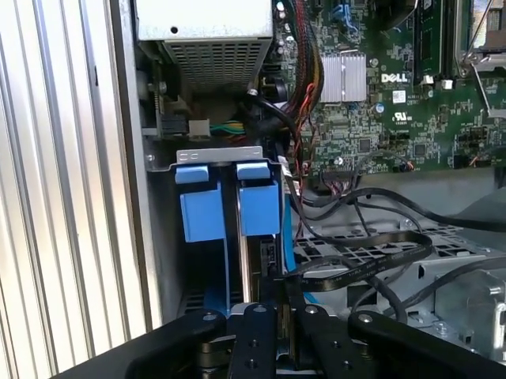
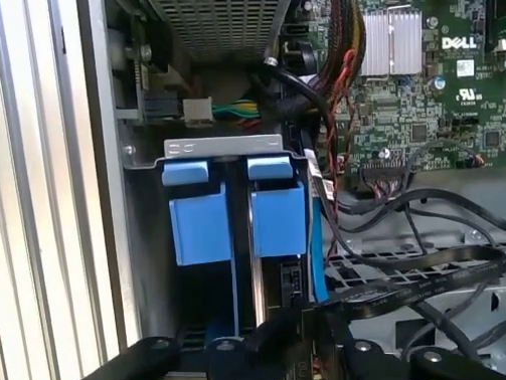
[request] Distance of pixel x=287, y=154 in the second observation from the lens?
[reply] It's roughly 6.0 inches from the lens.
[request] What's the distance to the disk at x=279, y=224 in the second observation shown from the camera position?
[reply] Looks like 6.1 inches.
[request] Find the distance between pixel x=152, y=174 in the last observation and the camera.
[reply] Estimated at 6.2 inches.
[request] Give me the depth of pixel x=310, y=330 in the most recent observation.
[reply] Roughly 5.6 inches from the viewpoint.
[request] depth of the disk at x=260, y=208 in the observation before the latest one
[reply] Depth: 6.5 inches.
